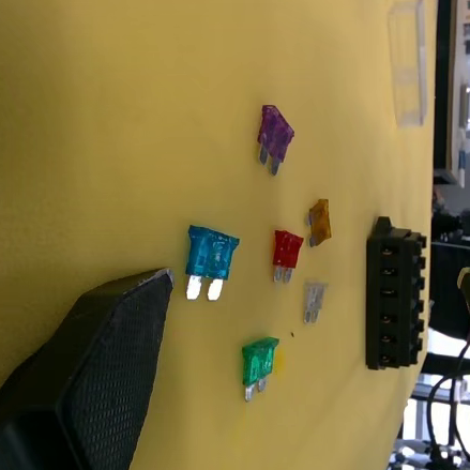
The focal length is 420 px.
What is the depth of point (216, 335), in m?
0.128
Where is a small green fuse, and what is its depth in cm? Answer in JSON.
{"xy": [259, 352], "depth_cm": 14.6}
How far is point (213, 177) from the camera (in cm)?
12.4
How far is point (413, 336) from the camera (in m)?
0.295
